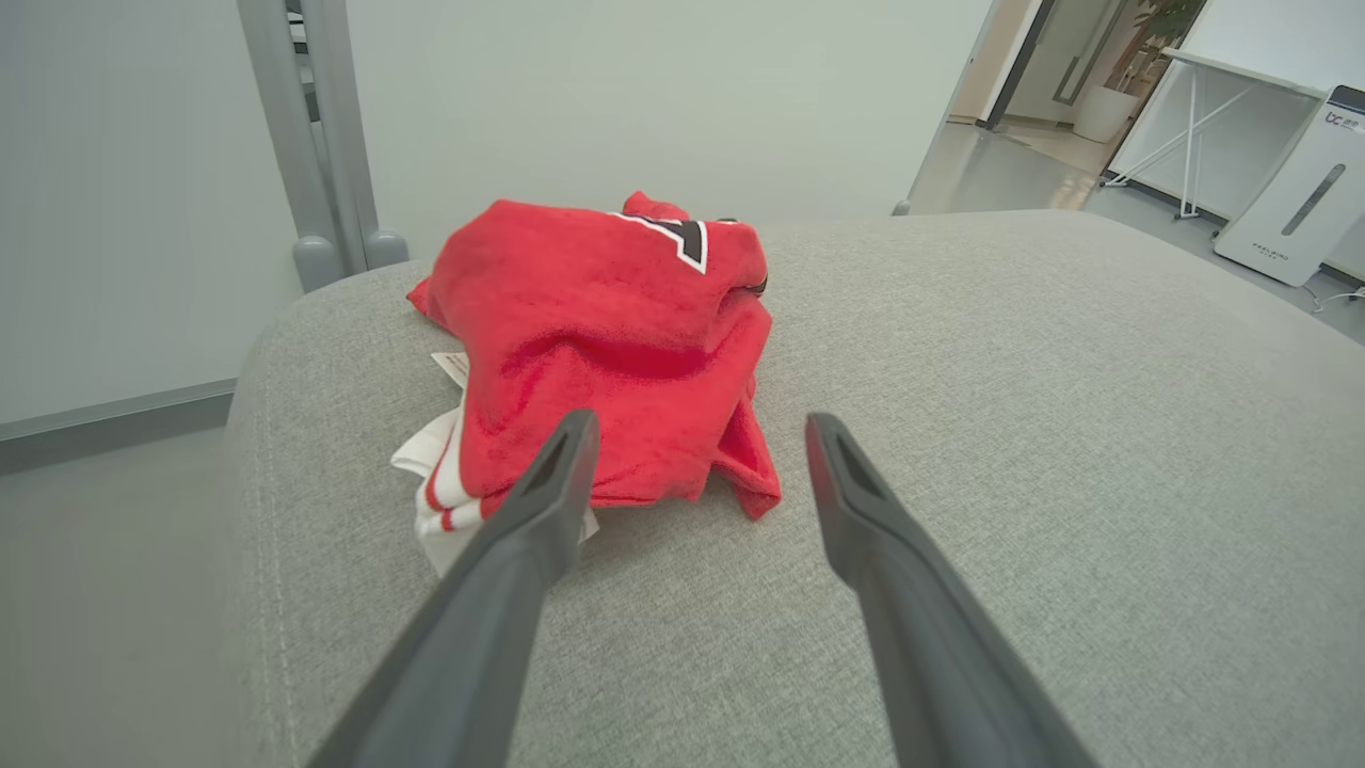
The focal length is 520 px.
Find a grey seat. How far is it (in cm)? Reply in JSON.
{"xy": [1096, 403], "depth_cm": 26.8}
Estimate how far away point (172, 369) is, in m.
0.523
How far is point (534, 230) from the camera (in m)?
0.147
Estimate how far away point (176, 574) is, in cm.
45.3
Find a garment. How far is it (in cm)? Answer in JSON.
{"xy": [604, 313], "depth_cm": 14.1}
